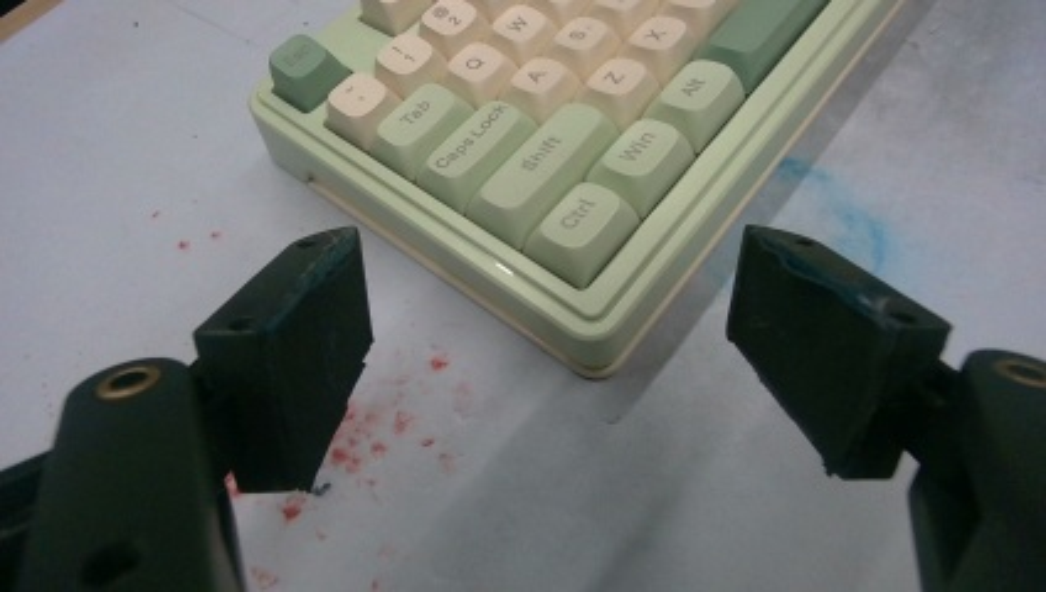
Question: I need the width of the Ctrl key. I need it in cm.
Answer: Approximately 2.2 centimetres.

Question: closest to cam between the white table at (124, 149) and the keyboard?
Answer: The keyboard.

